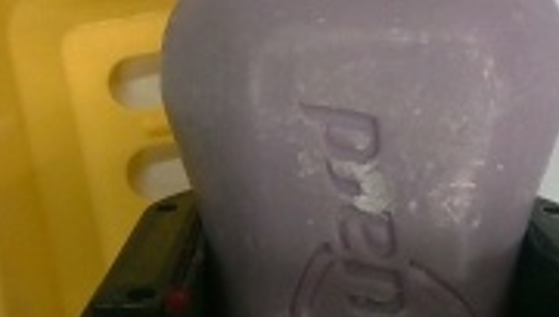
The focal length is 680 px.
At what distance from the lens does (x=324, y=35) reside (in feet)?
0.248

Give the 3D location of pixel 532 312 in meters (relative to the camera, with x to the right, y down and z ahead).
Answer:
(0.031, 0.019, 0.081)

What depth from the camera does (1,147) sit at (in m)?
0.110

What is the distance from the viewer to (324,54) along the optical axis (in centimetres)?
7.5

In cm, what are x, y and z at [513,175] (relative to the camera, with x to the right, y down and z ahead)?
(2.7, 0.2, 7.8)

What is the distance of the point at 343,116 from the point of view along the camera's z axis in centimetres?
7.4

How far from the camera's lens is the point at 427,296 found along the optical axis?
0.075 m

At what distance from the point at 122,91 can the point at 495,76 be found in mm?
76

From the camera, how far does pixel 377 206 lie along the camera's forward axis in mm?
74

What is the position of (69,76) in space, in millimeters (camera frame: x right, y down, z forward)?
(-38, -15, 126)

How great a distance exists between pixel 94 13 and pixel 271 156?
6.6 cm

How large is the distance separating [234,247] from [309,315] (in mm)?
12

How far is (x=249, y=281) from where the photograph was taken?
0.078 m

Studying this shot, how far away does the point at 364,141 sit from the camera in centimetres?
7.4

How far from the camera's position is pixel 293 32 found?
0.076 metres

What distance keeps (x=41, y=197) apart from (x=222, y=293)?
0.164 ft

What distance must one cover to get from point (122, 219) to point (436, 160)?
7.1 cm
